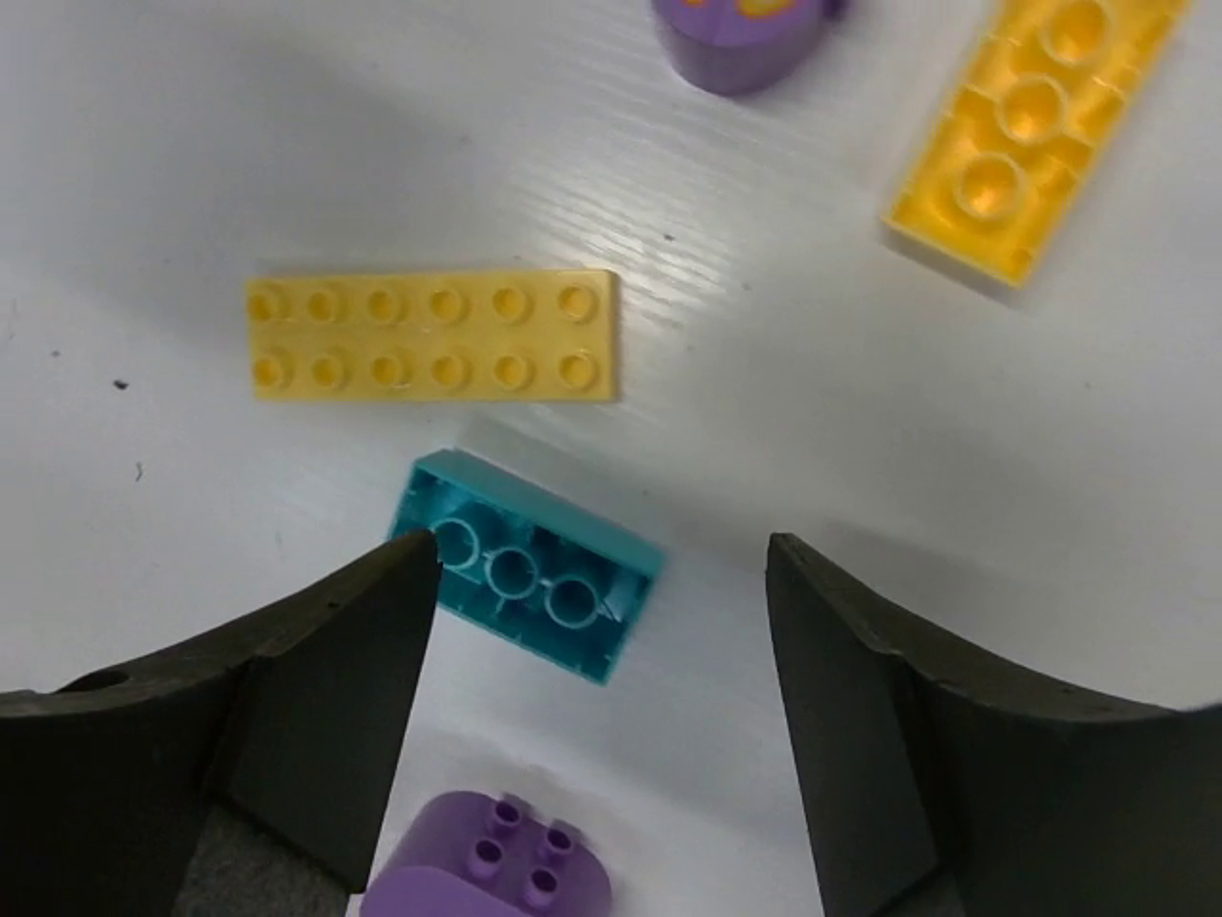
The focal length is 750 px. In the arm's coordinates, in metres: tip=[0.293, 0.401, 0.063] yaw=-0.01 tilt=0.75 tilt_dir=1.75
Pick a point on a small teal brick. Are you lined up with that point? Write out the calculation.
Small teal brick: at (541, 572)
Going straight down, the gripper lands at: (638, 503)
Error right in the picture: about -0.019 m
Error up in the picture: about -0.013 m
Picture right, in the arm's axes = (cos(yaw), sin(yaw)) = (cos(-0.01), sin(-0.01)) = (1.000, -0.010)
Picture up, in the arm's axes = (-sin(yaw), cos(yaw)) = (0.010, 1.000)
Move = error right * picture right + error up * picture up = -0.019 * (1.000, -0.010) + (-0.013) * (0.010, 1.000) = (-0.019, -0.013) m
Goal = tip + move = (0.293, 0.401) + (-0.019, -0.013) = (0.274, 0.388) m
Length of the move = sqrt((-0.019)^2 + (-0.013)^2) = 0.023 m
Lined up (within 0.02 m)? 0.023 >= 0.02, so no
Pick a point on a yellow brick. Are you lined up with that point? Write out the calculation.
Yellow brick: at (516, 335)
Going straight down, the gripper lands at: (638, 503)
Error right in the picture: about -0.028 m
Error up in the picture: about 0.043 m
Picture right, in the arm's axes = (cos(yaw), sin(yaw)) = (cos(-0.01), sin(-0.01)) = (1.000, -0.010)
Picture up, in the arm's axes = (-sin(yaw), cos(yaw)) = (0.010, 1.000)
Move = error right * picture right + error up * picture up = -0.028 * (1.000, -0.010) + 0.043 * (0.010, 1.000) = (-0.028, 0.043) m
Goal = tip + move = (0.293, 0.401) + (-0.028, 0.043) = (0.265, 0.444) m
Length of the move = sqrt((-0.028)^2 + 0.043^2) = 0.051 m
Lined up (within 0.02 m)? 0.051 >= 0.02, so no
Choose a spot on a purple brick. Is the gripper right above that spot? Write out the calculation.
Purple brick: at (472, 858)
Going straight down, the gripper lands at: (638, 503)
Error right in the picture: about -0.038 m
Error up in the picture: about -0.088 m
Picture right, in the arm's axes = (cos(yaw), sin(yaw)) = (cos(-0.01), sin(-0.01)) = (1.000, -0.010)
Picture up, in the arm's axes = (-sin(yaw), cos(yaw)) = (0.010, 1.000)
Move = error right * picture right + error up * picture up = -0.038 * (1.000, -0.010) + (-0.088) * (0.010, 1.000) = (-0.039, -0.088) m
Goal = tip + move = (0.293, 0.401) + (-0.039, -0.088) = (0.254, 0.313) m
Length of the move = sqrt((-0.039)^2 + (-0.088)^2) = 0.096 m
Lined up (within 0.02 m)? 0.096 >= 0.02, so no
